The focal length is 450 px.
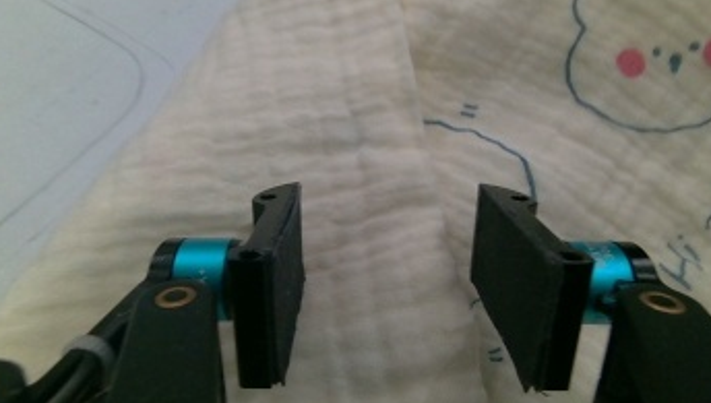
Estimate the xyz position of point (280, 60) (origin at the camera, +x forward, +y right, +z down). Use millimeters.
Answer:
(148, -25, -47)

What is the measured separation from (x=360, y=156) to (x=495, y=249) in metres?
0.046

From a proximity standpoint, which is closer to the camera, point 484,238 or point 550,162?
point 484,238

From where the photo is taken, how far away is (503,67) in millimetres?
153

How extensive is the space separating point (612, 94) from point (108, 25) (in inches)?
7.16

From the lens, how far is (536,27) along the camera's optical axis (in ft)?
0.502

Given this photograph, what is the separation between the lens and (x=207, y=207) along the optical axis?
4.23 inches

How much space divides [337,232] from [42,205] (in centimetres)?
8.9

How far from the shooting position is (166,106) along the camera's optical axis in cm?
13.8

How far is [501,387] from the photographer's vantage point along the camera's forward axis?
0.092 meters

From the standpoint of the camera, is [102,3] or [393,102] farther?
[102,3]

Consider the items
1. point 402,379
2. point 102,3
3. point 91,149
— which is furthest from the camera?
point 102,3

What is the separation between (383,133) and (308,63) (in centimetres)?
4.1

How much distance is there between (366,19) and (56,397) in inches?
5.67

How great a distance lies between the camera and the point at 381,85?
139 mm

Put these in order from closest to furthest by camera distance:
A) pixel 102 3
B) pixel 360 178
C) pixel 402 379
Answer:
1. pixel 402 379
2. pixel 360 178
3. pixel 102 3

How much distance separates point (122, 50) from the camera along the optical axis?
16.0 cm

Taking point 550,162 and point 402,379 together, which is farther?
point 550,162

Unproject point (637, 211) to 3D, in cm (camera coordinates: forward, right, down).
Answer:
(12.2, 7.6, 0.3)

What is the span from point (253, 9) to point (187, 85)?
1.80 inches

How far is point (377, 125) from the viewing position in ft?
0.421

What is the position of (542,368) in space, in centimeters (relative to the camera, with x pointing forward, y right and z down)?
(7.3, 3.0, 2.7)

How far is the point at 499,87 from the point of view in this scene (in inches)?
5.92
